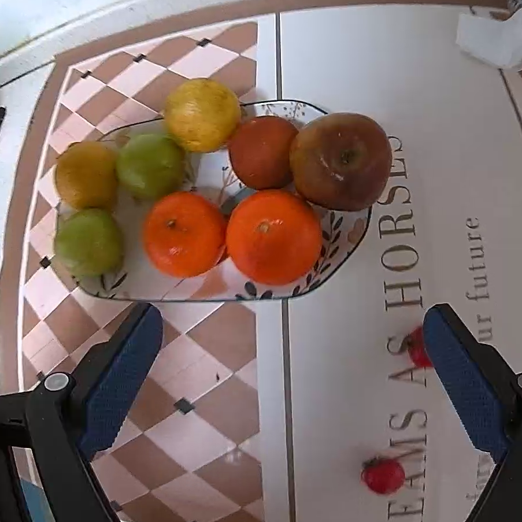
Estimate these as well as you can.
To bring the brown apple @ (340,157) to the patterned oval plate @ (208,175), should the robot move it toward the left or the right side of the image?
Left.

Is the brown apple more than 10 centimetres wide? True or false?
False.

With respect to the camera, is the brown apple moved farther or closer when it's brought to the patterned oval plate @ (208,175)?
Farther.

